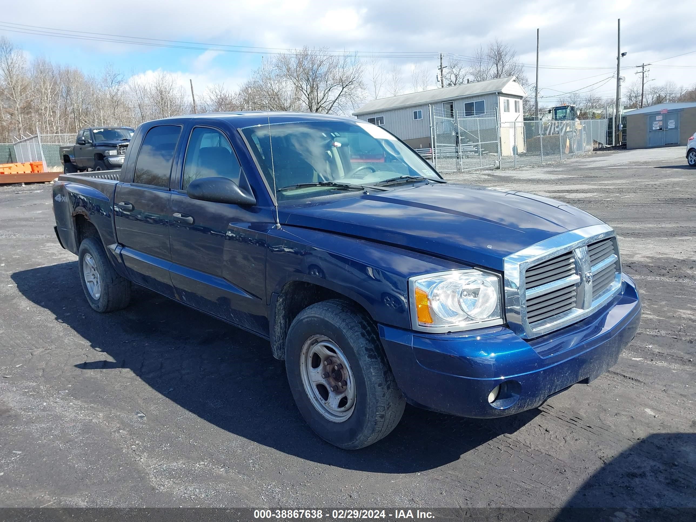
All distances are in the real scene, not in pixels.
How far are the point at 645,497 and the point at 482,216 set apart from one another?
1.63 metres

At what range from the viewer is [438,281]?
2.71 m

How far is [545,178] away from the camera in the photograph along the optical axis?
1977 centimetres

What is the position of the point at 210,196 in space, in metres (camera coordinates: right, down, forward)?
(-0.89, -0.41, 3.58)

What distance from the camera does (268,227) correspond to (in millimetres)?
3473

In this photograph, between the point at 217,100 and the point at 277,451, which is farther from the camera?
the point at 217,100

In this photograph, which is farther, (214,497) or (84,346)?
(84,346)

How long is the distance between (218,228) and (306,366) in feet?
3.89

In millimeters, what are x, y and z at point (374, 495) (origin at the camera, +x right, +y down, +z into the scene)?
(135, 1186, 2816)

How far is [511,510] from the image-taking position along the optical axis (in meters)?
2.66

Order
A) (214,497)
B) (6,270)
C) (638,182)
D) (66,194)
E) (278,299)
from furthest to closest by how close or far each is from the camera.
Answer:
(638,182), (6,270), (66,194), (278,299), (214,497)

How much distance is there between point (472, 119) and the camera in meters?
32.5

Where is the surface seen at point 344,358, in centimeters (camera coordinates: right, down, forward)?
(-2, 53, 302)

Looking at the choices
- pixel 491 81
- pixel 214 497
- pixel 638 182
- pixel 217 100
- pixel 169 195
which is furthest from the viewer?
pixel 217 100

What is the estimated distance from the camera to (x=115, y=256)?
17.5ft

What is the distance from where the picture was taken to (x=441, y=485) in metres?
2.88

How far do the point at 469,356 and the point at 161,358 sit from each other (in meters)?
3.03

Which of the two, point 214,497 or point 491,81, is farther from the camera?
point 491,81

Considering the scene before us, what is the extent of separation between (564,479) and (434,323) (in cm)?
110

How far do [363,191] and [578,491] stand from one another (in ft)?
7.14

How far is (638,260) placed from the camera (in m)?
7.18

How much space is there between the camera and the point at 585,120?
129 feet

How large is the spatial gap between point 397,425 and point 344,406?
461 millimetres
